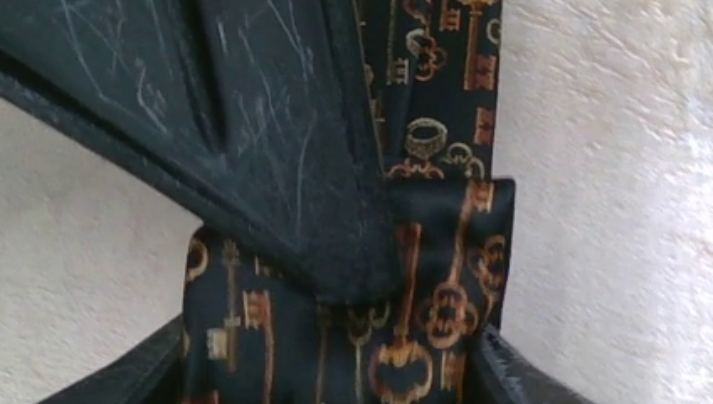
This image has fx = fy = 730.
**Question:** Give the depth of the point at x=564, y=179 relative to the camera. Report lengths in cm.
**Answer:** About 16.4 cm.

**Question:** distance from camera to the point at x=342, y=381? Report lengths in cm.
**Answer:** About 11.9 cm.

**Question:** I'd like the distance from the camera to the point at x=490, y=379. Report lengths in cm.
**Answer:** About 10.8 cm.

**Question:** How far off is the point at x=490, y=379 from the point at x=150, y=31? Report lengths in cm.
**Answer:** About 7.0 cm.

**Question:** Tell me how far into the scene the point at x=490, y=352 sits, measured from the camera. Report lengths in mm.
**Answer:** About 116 mm.

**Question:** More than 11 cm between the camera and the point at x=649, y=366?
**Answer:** Yes.

